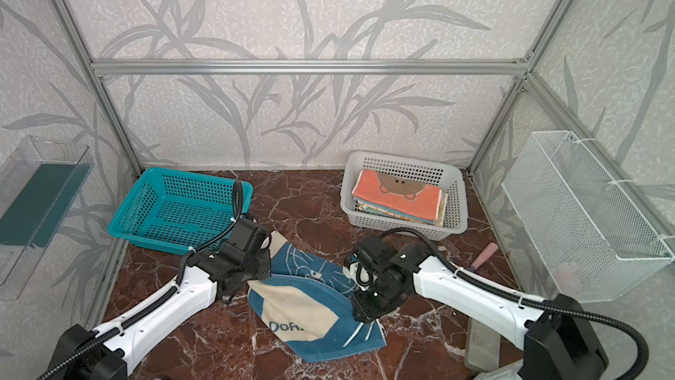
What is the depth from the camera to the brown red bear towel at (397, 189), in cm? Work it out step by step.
Edge pixels: (353, 175), (441, 203)
True size ≈ 27.9 cm
Size in the image = √((441 − 353)² + (203 − 175)²) = 92 px
Focal length ≈ 350 px
Depth = focal length × true size / size in the image = 350 × 27.9 / 92 = 106.1 cm
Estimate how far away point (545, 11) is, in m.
0.877
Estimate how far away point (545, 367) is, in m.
0.436
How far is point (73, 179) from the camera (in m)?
0.715
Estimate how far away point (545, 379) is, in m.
0.447
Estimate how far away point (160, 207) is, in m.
1.140
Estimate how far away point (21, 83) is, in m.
0.755
